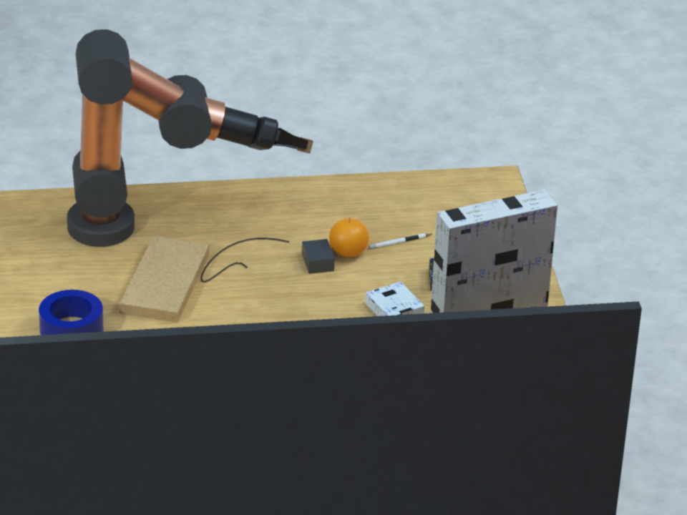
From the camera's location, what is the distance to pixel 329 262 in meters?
4.719

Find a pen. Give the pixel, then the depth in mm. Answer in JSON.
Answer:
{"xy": [398, 241], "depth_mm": 4807}

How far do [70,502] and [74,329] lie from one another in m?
0.389

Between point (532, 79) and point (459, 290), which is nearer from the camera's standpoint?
point (459, 290)

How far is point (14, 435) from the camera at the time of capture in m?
4.123

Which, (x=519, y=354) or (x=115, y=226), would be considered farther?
(x=115, y=226)

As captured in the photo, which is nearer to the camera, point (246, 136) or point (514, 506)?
point (514, 506)

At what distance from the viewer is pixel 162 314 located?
458.4cm

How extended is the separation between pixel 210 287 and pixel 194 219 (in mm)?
223

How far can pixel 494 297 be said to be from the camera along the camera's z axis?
14.789ft

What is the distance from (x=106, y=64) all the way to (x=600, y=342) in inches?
41.40

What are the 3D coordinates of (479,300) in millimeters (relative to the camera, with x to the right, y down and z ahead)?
(241, 77, 4498)

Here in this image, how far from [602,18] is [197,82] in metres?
2.317

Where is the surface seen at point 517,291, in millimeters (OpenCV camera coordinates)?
(311, 61, 4521)

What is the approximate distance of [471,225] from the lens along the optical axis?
4.391 m

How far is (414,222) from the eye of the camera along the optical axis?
4.873 meters

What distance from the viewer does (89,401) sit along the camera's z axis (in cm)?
410.2

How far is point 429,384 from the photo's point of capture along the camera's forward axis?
4178 mm
